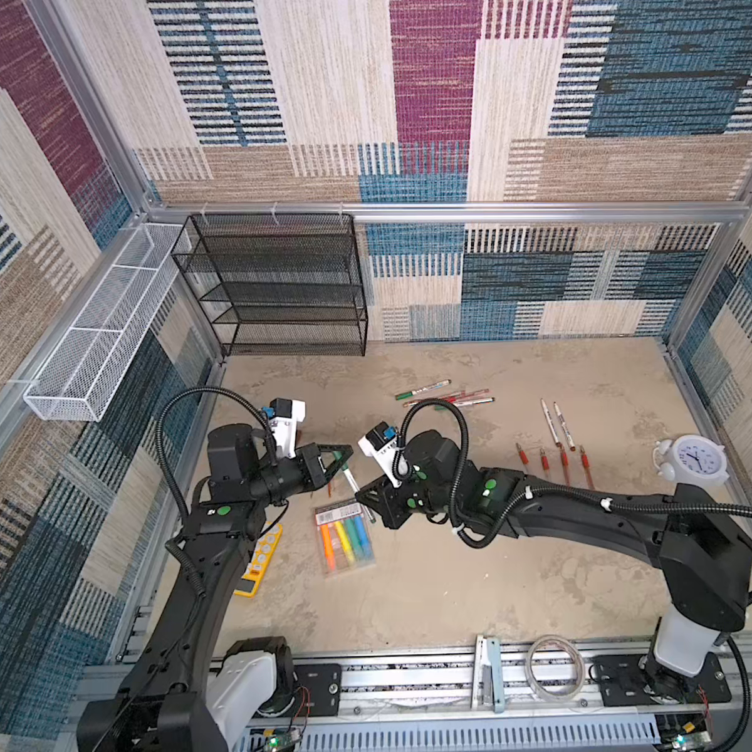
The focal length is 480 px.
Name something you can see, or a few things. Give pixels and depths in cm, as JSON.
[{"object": "white wire mesh basket", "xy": [81, 375], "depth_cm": 71.9}, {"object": "coiled clear cable", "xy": [560, 638], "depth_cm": 77.9}, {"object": "metal bracket on rail", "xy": [487, 685], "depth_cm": 73.3}, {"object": "black wire mesh shelf", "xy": [267, 284], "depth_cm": 111.3}]
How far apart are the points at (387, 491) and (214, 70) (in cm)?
72.6
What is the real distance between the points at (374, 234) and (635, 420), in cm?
71.4
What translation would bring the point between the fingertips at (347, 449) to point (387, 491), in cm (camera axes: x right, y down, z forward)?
7.5, 4.8, -10.0
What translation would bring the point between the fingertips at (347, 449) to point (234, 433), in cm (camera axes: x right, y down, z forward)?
-12.2, -4.0, -15.6
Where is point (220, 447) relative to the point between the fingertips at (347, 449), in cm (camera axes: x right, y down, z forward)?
-12.7, -2.6, -18.7
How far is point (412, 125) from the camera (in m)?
0.840
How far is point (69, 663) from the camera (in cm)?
74.9
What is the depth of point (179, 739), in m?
0.380
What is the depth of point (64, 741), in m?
0.717
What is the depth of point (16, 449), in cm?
65.9
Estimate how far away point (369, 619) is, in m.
0.817
